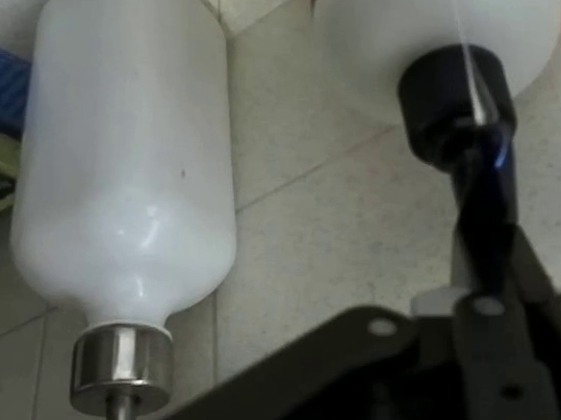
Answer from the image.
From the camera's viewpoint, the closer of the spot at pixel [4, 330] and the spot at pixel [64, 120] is the spot at pixel [64, 120].
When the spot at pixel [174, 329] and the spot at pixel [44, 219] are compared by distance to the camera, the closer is the spot at pixel [44, 219].
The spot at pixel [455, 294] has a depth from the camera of 14.7 cm.
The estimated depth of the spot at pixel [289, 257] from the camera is 27.5 cm.
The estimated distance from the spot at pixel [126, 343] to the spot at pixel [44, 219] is 5.0 cm.
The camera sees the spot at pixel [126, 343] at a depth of 24.5 cm.
